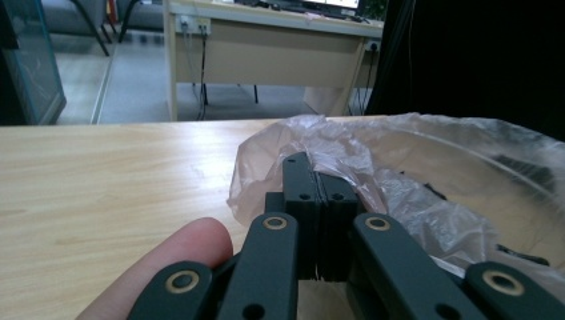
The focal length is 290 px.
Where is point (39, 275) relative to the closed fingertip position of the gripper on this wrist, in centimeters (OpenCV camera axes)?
(-21.5, 9.1, 12.9)

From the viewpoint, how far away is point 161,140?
0.451 m

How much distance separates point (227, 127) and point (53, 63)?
1.609 metres

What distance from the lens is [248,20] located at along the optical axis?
152.5cm

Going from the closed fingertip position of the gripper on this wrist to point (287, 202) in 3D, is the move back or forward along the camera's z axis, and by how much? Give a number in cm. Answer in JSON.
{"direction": "back", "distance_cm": 3.1}

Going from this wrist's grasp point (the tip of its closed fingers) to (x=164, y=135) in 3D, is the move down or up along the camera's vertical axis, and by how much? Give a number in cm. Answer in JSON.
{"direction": "up", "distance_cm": 4.5}

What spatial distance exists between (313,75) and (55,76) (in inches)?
59.04

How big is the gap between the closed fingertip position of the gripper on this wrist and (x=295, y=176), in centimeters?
2.0

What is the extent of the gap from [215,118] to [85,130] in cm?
163.1

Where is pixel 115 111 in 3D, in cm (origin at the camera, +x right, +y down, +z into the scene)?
(-109.7, -31.7, 189.7)

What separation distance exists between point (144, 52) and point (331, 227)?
11.934ft

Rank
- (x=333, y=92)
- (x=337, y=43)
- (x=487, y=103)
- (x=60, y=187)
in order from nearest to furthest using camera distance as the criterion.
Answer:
1. (x=60, y=187)
2. (x=487, y=103)
3. (x=337, y=43)
4. (x=333, y=92)

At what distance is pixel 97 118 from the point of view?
177.8 cm

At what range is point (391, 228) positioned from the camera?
0.229 feet

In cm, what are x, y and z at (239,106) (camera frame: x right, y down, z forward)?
(-33.4, -42.3, 229.8)

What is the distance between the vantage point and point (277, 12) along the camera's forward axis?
159.2 centimetres

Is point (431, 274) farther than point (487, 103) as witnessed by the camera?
No

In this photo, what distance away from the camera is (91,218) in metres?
0.299

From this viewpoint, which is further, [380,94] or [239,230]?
[380,94]

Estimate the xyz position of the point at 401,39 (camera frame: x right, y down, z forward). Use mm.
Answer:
(595, -592, 1415)

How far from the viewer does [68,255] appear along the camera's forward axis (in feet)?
0.854

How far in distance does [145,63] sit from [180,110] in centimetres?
117.0

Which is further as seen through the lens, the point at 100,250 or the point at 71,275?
the point at 100,250

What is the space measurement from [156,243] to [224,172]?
0.142m

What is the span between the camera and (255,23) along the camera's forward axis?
5.101 feet

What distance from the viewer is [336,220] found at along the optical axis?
0.081 m

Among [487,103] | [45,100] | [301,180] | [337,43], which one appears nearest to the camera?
[301,180]
